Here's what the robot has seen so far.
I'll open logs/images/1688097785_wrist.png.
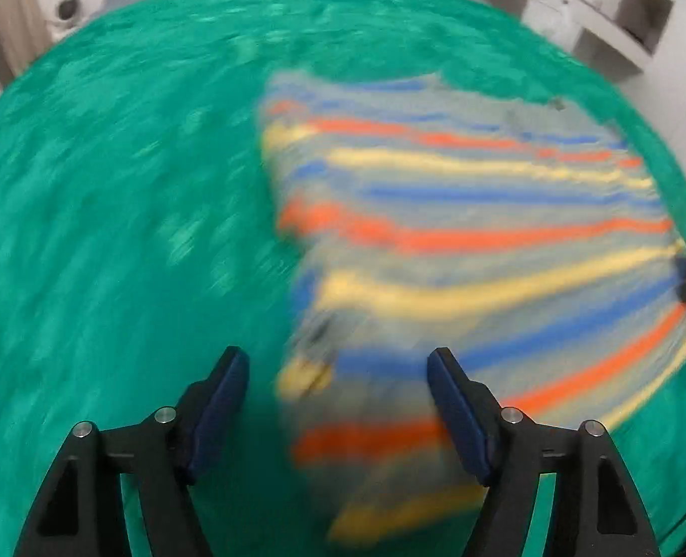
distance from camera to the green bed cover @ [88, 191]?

~14.4 centimetres

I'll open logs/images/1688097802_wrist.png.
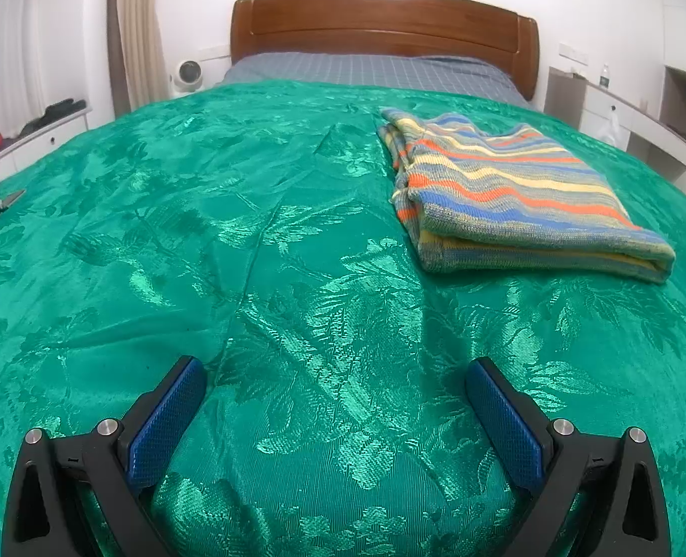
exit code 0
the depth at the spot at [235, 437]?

~7.5 centimetres

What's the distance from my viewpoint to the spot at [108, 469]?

~4.4 centimetres

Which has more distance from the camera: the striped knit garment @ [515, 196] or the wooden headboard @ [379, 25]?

the wooden headboard

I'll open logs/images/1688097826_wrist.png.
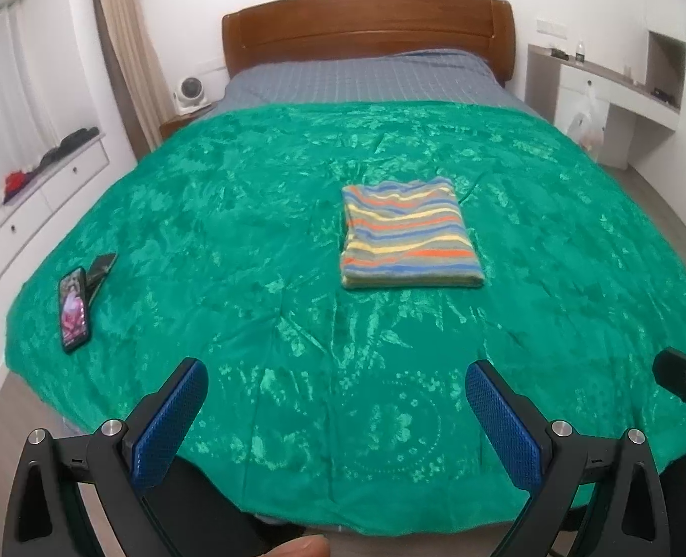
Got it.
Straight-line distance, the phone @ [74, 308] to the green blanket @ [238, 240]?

~31.8 centimetres

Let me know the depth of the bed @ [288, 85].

~125.2 centimetres

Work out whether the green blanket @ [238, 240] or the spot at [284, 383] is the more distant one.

the green blanket @ [238, 240]

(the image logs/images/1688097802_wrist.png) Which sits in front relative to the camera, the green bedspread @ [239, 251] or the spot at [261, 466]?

the spot at [261, 466]

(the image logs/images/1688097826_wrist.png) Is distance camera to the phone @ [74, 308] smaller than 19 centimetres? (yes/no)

no

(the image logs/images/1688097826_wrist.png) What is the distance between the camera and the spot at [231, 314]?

~36.8 centimetres

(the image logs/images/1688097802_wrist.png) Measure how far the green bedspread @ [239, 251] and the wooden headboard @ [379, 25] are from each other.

~170.3 centimetres

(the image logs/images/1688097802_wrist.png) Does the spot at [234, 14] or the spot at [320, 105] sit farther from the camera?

the spot at [234, 14]

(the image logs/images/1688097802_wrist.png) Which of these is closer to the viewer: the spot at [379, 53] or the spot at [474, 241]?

the spot at [474, 241]

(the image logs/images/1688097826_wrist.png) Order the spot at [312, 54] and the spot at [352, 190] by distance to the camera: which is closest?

the spot at [352, 190]

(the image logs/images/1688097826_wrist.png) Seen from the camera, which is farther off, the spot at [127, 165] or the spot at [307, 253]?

the spot at [127, 165]

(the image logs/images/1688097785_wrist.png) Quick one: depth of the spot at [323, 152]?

~16.4 centimetres

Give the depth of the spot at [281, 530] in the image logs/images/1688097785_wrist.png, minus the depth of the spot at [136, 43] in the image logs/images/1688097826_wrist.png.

-122.4 centimetres

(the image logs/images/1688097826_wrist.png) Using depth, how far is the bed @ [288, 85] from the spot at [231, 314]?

~131.4 centimetres

